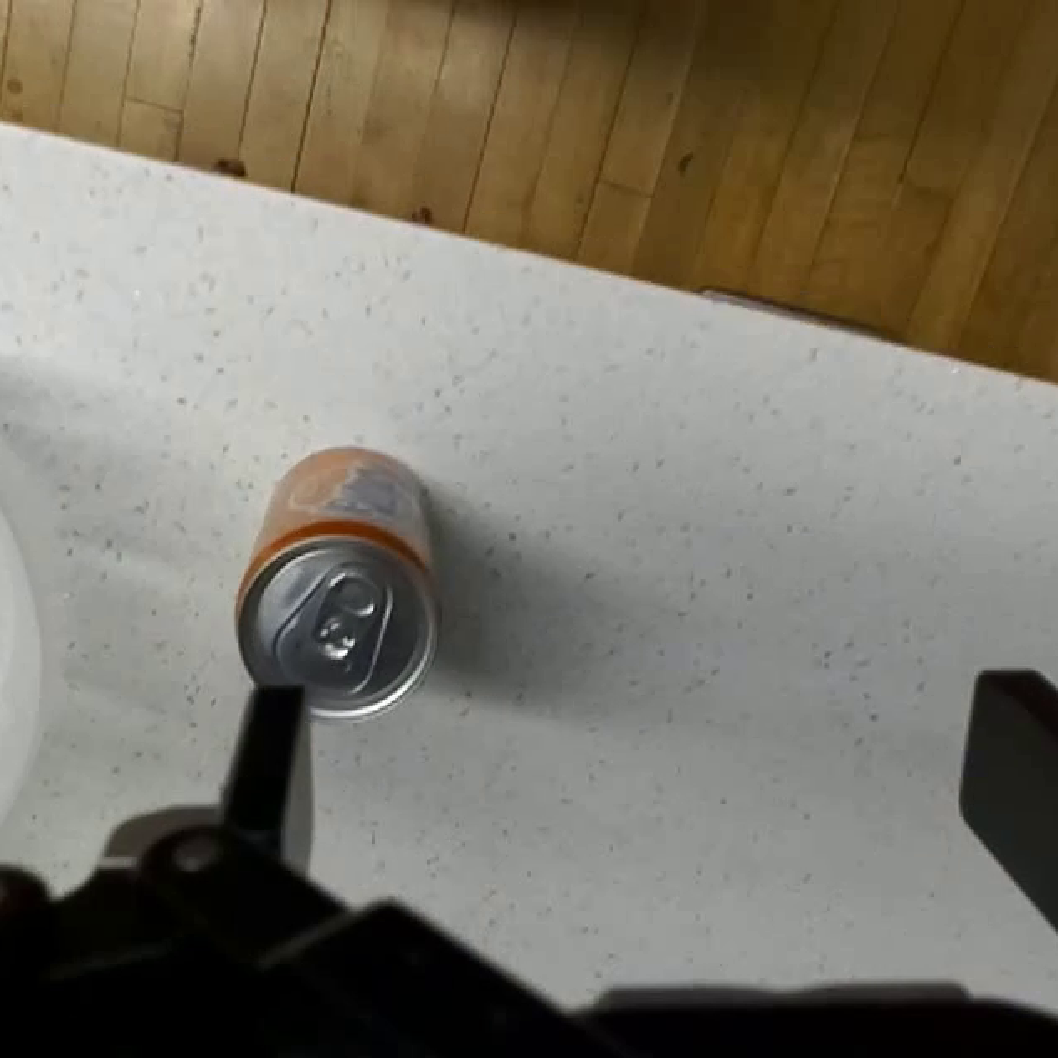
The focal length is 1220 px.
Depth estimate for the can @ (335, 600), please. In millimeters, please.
About 321 millimeters
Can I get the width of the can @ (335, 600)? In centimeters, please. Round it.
About 5 centimeters
